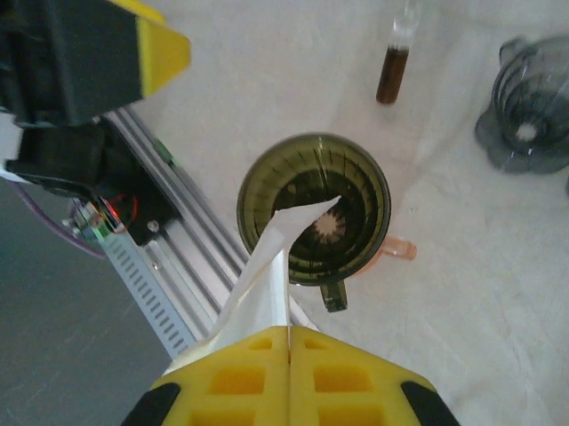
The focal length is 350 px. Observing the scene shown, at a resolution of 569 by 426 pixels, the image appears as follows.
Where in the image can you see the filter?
[274,262]

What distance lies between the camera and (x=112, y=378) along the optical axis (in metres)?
0.44

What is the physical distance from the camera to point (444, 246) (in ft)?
1.18

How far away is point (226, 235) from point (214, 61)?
0.782ft

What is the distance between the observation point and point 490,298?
0.34m

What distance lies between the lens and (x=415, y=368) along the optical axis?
1.151ft

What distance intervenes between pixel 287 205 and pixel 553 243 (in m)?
0.26

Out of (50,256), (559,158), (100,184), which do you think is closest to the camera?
(559,158)

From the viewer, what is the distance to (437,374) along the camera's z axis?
0.34 metres

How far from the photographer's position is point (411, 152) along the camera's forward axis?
0.38 metres

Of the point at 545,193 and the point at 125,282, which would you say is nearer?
the point at 545,193

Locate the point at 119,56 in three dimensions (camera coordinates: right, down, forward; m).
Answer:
(-0.070, -0.069, 0.152)

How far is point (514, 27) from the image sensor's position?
370 mm

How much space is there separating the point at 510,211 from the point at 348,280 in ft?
0.58

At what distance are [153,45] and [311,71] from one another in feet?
1.00

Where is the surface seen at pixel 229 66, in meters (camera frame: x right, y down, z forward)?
(-0.067, -0.198, 0.464)

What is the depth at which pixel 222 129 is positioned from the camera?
45.3cm

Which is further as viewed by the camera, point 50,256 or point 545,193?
point 50,256

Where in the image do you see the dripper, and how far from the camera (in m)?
(263, 183), 0.260 m
